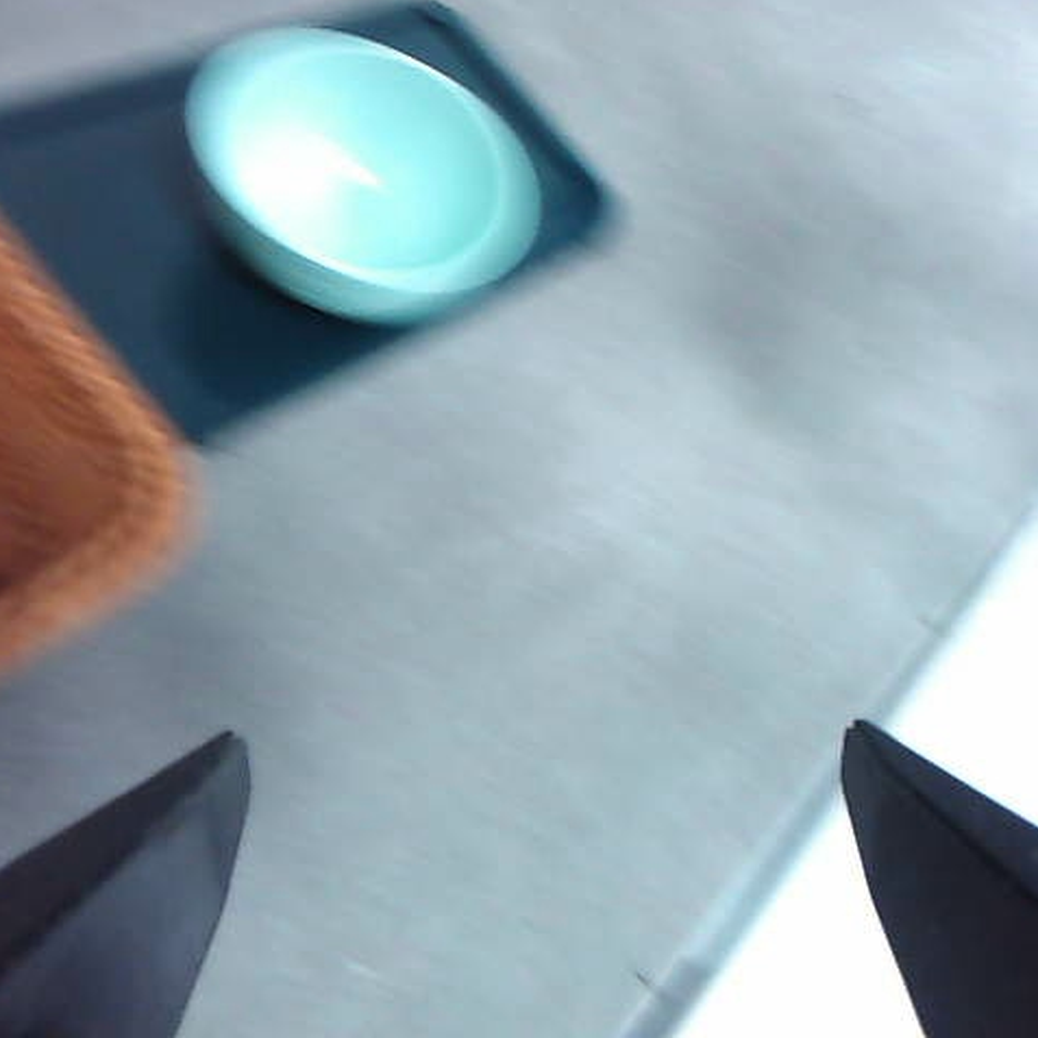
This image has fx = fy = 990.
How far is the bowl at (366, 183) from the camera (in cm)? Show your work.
True span ≈ 15.9 cm
Opposite edges: (188, 95), (519, 260)
Span in the image = √((519 − 188)² + (260 − 95)²) = 370 px
Depth = focal length × true span ÷ span in the image = 990 × 15.9 ÷ 370 = 42.5 cm
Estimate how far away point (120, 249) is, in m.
0.38
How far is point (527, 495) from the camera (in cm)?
41.1
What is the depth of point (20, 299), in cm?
29.3
